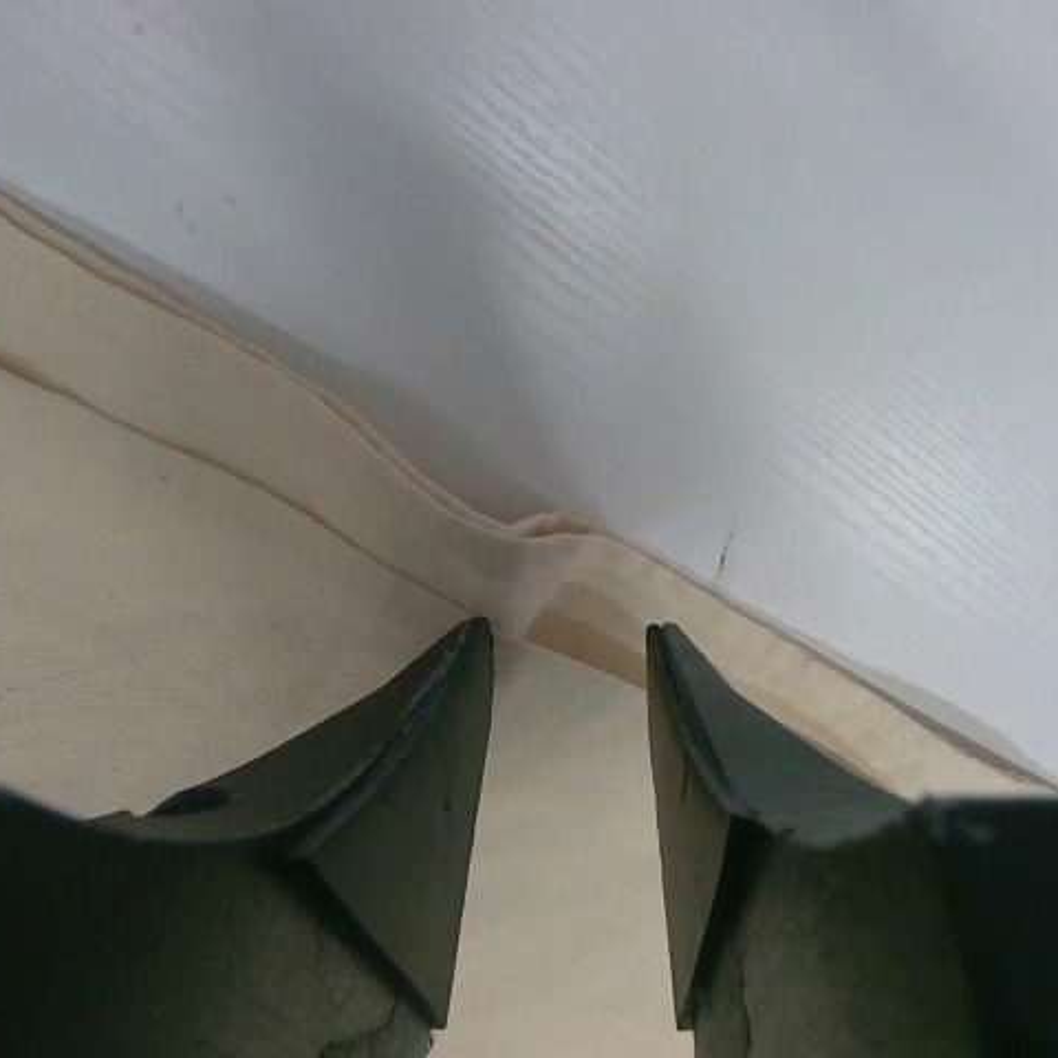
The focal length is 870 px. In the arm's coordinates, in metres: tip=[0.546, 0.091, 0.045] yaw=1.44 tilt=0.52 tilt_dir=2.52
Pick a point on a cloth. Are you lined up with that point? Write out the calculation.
Cloth: at (168, 556)
Spot straight below the gripper: (548, 582)
Offset right in the image ≈ -0.067 m
Offset up in the image ≈ 0.012 m
Image right, in the arm's axes = (cos(yaw), sin(yaw)) = (cos(1.44), sin(1.44)) = (0.130, 0.991)
Image up, in the arm's axes = (-sin(yaw), cos(yaw)) = (-0.991, 0.130)
Move = offset right × image right + offset up × image up = -0.067 × (0.130, 0.991) + 0.012 × (-0.991, 0.130) = (-0.021, -0.065) m
Target = tip + move = (0.546, 0.091) + (-0.021, -0.065) = (0.525, 0.026) m
Length of the move = √((-0.021)² + (-0.065)²) = 0.068 m
Lined up (within 0.02 m)? 0.068 ≥ 0.02, so no
